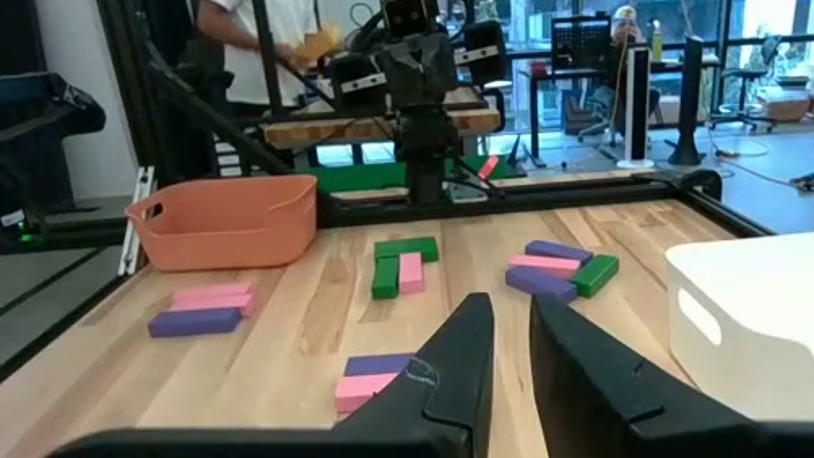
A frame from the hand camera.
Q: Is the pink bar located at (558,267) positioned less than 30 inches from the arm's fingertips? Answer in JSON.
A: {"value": true}
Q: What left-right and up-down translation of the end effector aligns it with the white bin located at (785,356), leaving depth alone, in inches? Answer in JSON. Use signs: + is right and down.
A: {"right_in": 6.4, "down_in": 4.4}
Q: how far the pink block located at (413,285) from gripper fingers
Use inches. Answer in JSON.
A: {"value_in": 17.2}
